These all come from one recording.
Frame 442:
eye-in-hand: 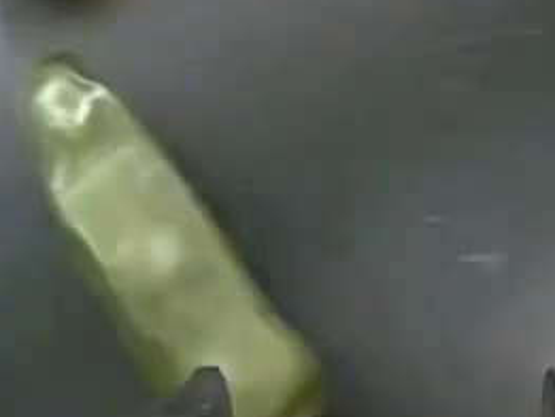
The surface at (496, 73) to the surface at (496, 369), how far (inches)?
3.3 in
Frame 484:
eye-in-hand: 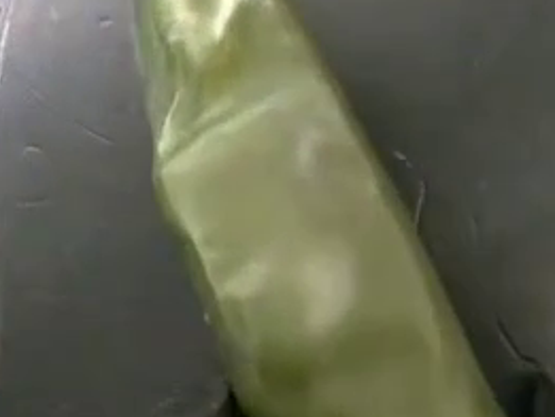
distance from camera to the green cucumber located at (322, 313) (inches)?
3.6 in
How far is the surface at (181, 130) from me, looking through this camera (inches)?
4.2 in
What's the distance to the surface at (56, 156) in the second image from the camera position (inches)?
5.5 in
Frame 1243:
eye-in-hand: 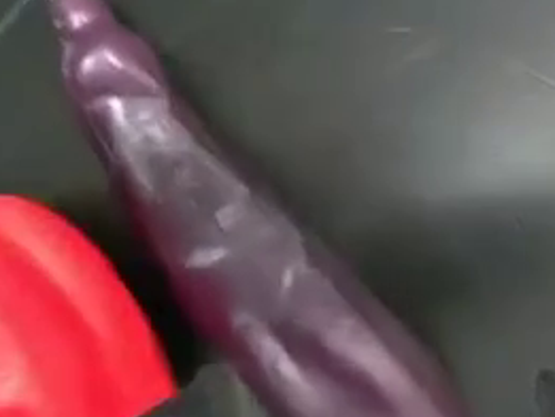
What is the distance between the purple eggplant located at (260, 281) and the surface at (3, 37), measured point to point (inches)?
4.0 in
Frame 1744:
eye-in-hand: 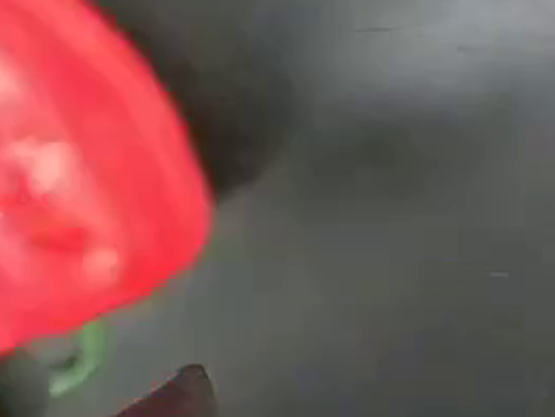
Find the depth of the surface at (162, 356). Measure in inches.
8.4 in
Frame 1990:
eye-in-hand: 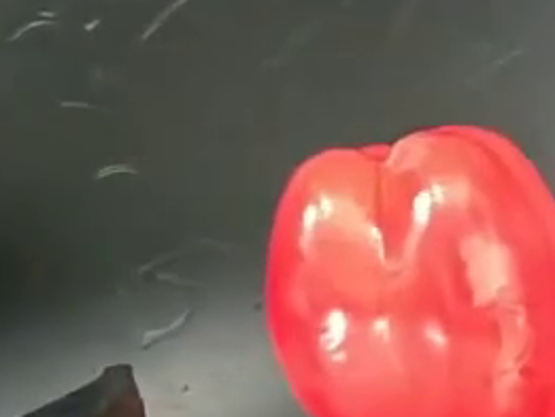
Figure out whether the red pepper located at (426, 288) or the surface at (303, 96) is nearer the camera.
the red pepper located at (426, 288)
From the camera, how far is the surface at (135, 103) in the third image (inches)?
6.7 in
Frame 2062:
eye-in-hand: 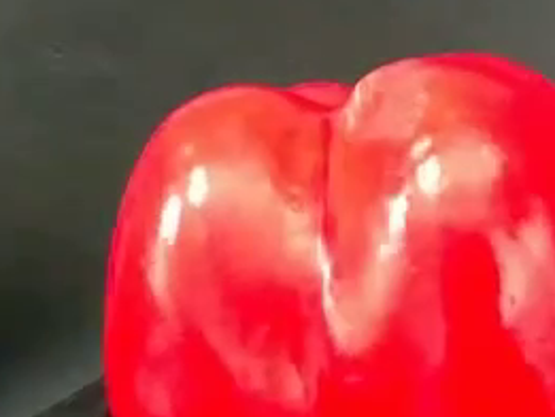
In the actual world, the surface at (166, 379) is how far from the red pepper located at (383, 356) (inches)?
1.0 in
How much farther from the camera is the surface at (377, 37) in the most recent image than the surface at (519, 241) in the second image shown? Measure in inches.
3.4 in
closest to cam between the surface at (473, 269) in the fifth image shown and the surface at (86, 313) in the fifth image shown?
the surface at (473, 269) in the fifth image shown
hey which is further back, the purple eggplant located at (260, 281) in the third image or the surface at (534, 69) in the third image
the surface at (534, 69) in the third image
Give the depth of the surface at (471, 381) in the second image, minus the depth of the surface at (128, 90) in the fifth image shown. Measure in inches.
-5.9 in
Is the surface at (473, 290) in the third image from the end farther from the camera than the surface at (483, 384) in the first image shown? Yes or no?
yes
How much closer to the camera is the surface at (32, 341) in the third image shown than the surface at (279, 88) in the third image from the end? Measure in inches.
2.1 in
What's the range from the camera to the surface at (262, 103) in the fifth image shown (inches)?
8.9 in
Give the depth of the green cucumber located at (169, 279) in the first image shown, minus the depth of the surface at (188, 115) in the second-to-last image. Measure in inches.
-3.1 in
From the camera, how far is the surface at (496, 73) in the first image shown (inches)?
7.7 in
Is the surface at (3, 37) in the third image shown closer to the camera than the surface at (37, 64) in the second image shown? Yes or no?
no
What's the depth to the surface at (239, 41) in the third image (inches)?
7.4 in
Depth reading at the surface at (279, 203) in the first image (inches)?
7.5 in
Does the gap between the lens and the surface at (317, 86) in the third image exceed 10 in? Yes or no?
no
